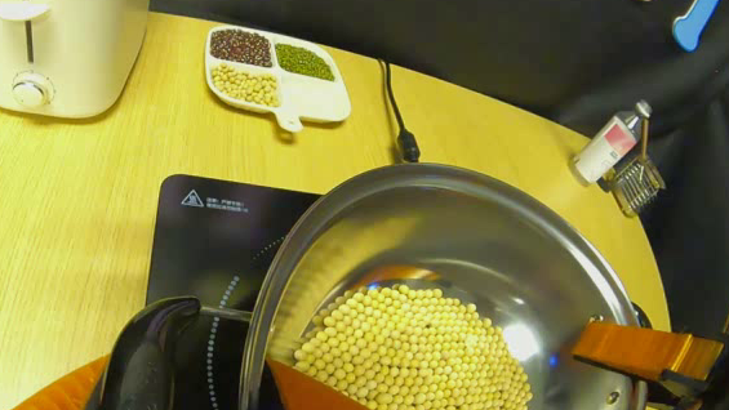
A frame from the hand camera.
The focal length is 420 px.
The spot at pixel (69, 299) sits 0.19m from the camera.
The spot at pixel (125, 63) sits 0.28m from the camera.
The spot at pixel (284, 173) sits 0.34m from the camera.
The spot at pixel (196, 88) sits 0.35m from the camera.
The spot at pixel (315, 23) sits 0.47m from the camera.
